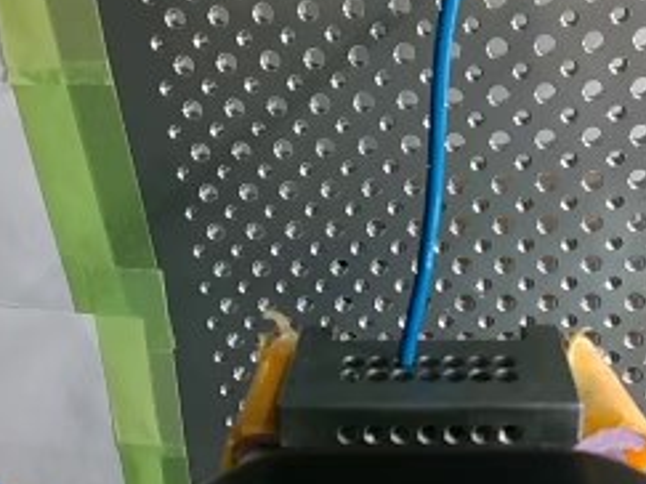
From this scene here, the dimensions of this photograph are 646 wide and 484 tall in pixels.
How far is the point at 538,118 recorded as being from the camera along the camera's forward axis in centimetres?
34.1

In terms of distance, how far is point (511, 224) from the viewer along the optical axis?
14.24 inches

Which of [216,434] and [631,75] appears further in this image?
[216,434]

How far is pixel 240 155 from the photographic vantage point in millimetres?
382

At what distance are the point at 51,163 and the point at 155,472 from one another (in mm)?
182

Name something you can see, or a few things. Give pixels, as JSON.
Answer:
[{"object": "blue cable", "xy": [434, 155]}, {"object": "black connector block", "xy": [426, 384]}]

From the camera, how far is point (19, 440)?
48.6 cm

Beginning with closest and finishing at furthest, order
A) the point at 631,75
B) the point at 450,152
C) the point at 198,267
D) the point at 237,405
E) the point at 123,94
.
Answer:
the point at 631,75 < the point at 450,152 < the point at 123,94 < the point at 198,267 < the point at 237,405

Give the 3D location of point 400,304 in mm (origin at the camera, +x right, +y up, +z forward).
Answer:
(38, -31, 390)

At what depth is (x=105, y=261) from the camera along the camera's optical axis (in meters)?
0.42

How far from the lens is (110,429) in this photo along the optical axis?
46.4 centimetres

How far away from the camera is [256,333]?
1.364 ft

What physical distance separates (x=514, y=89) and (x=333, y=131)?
0.08 m

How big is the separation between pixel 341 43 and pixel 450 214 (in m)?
0.09

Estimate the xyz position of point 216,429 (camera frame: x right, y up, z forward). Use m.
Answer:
(-0.057, -0.102, 0.445)

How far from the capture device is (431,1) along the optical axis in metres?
0.33

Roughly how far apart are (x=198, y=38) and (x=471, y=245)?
155 millimetres

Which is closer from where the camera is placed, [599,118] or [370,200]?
[599,118]
